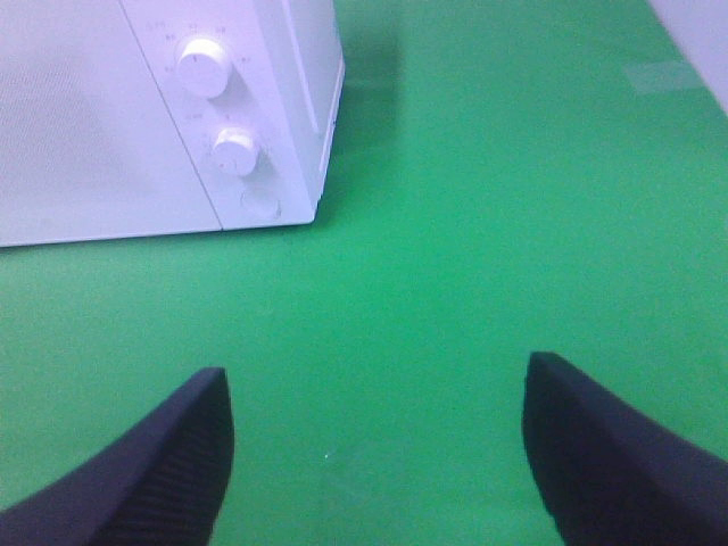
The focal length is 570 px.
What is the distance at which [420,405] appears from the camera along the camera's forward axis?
0.40 m

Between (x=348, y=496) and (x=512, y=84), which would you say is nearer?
(x=348, y=496)

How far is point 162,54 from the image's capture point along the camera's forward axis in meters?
0.42

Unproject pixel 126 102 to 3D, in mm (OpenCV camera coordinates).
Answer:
(-187, -118, 452)

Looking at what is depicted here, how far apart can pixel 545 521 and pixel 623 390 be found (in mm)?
109

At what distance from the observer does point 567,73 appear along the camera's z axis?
0.68m

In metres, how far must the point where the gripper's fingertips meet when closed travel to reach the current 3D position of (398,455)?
0.28

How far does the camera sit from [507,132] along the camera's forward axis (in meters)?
0.61

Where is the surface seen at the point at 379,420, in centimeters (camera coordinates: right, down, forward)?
(1.0, 11.8, 39.9)

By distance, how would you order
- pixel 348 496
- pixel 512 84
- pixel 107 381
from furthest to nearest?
pixel 512 84, pixel 107 381, pixel 348 496

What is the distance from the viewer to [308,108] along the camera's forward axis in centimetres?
52.2

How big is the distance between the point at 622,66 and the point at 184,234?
0.53 m

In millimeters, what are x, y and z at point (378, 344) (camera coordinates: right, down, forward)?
(10, 72, 444)

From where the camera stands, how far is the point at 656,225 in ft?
1.63

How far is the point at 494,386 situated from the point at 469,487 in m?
0.07

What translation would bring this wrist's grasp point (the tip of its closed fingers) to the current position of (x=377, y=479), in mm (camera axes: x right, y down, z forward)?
(3, 108, 255)

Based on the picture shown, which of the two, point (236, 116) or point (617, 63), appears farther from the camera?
point (617, 63)

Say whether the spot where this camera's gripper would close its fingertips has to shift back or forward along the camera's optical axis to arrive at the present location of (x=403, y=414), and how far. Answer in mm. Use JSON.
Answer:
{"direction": "forward", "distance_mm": 283}

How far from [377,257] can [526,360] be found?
15.9 centimetres

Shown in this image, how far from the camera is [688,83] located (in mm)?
635

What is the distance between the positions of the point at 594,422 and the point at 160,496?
2.60 inches

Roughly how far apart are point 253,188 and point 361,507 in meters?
0.28

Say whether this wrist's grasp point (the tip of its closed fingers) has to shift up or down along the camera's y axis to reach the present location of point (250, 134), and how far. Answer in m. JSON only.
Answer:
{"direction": "up", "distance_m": 0.135}

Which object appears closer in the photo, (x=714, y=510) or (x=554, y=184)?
(x=714, y=510)

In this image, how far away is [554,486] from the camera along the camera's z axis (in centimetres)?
10.4

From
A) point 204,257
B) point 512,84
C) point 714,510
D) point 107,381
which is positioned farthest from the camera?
point 512,84

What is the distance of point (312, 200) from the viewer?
520 mm
